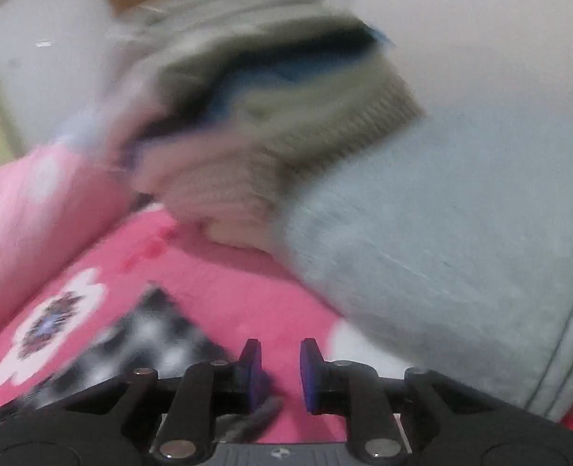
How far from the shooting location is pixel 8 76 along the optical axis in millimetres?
1709

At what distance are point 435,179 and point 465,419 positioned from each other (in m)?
0.166

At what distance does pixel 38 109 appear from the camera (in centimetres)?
187.5

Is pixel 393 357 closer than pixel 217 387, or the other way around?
pixel 217 387

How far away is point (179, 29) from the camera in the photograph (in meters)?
0.215

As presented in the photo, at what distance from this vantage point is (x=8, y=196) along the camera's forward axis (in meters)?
0.561

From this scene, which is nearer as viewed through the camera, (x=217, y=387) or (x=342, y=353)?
(x=217, y=387)

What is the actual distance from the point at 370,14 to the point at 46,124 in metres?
2.107

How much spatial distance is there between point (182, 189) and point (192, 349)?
18.0 cm

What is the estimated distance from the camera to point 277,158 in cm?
26.5

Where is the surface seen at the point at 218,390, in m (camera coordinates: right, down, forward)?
(-0.018, 0.040, 0.084)

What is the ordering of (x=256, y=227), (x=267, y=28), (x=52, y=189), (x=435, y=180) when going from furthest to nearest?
(x=52, y=189) → (x=256, y=227) → (x=267, y=28) → (x=435, y=180)

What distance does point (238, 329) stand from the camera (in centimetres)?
24.4

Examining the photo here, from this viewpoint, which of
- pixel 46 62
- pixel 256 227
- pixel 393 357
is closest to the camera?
pixel 393 357

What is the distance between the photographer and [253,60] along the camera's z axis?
0.234 metres

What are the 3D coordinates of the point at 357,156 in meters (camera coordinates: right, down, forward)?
(0.054, -0.059, 0.262)

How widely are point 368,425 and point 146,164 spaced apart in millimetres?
364

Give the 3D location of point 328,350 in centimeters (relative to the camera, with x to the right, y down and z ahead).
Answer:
(2.4, 6.5, 18.8)

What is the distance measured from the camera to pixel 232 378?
0.298 feet

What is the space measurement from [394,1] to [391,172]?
3.568ft

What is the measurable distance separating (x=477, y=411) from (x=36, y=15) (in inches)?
115.50

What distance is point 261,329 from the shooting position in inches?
9.12

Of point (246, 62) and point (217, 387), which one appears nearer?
point (217, 387)
